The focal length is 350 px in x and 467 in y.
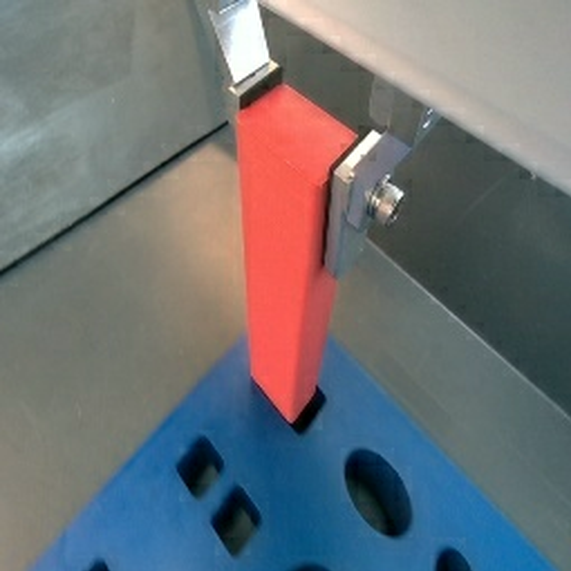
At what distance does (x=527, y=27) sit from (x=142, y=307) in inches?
12.27

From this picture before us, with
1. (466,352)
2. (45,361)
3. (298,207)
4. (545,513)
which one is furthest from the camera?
(466,352)

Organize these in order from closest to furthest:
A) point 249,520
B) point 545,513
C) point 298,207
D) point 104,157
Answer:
point 298,207 < point 249,520 < point 545,513 < point 104,157

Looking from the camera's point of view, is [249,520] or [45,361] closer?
[249,520]

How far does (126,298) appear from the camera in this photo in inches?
12.60

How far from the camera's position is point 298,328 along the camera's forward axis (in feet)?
0.501

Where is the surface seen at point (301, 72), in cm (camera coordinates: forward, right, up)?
(38.7, 1.7, 17.8)

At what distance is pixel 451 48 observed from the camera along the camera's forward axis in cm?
7.0

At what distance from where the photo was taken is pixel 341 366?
248 millimetres

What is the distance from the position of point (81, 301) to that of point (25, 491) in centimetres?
12.3

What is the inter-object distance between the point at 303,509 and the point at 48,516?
177mm

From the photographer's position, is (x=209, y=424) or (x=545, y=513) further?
(x=545, y=513)

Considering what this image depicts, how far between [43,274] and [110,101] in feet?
0.508

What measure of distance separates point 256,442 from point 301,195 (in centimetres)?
14.5

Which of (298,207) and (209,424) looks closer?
(298,207)

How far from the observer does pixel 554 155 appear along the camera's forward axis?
0.216ft

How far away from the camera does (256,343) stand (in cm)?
19.3

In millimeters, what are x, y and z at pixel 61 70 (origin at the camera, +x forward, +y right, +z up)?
(348, -227, 164)

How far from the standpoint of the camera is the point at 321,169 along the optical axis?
0.356 feet

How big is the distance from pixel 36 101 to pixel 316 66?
0.282 meters

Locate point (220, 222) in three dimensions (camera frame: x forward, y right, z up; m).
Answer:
(0.372, -0.069, 0.050)

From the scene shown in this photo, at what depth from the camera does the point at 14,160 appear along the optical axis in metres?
0.327

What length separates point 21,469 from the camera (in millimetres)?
247
